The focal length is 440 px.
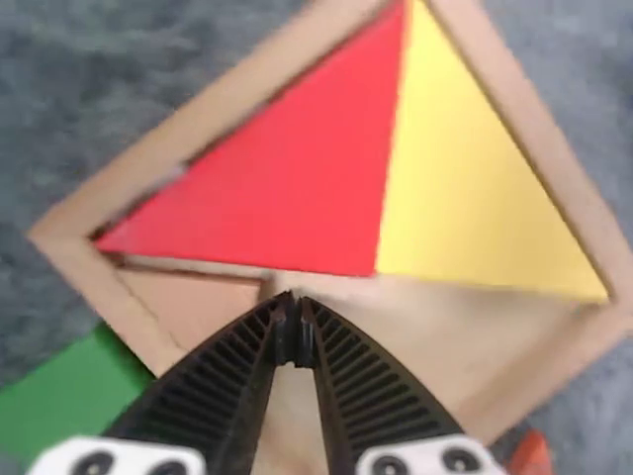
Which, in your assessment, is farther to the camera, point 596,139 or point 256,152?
point 596,139

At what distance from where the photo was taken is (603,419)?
0.141 metres

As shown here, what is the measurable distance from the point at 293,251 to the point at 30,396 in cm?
7.3

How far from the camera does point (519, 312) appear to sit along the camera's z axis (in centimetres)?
13.2

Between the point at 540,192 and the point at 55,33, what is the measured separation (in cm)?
12.9

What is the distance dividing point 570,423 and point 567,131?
0.294 feet

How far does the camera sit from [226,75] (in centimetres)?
10.7

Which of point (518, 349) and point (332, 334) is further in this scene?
point (518, 349)

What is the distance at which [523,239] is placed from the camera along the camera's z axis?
12.2cm

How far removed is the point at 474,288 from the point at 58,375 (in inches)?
4.38

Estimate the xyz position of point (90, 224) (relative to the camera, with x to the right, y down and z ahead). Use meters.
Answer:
(-0.056, -0.003, 0.107)

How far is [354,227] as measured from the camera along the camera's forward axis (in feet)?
0.375

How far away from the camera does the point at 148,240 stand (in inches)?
4.24

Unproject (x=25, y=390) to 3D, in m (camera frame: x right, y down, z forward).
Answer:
(-0.074, 0.037, 0.108)

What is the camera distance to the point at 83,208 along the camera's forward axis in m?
0.106

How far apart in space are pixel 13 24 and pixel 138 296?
0.072 m

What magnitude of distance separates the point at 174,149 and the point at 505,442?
12.8cm

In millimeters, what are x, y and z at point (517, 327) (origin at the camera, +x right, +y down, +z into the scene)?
(56, 26, 132)

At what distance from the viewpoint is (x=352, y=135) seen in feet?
0.365

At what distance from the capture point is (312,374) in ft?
0.409

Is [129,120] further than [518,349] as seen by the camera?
No
